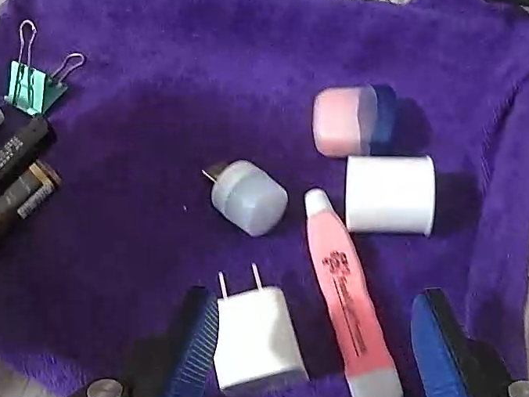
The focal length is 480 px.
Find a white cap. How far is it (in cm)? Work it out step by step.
Pixel: (390, 193)
Edge pixels: (346, 196), (435, 196)
Size in the image = 435 - 346 = 89 px
Actual size ≈ 3.2 cm
Distance from the camera = focal length * actual size / size in the image = 480 * 3.2 / 89 = 17.3 cm
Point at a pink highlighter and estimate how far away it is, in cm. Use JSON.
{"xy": [372, 377], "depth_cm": 14.3}
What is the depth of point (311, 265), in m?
0.181
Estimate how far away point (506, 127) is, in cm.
18.6
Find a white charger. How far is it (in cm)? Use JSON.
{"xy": [259, 355], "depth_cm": 13.7}
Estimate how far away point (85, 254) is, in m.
0.191
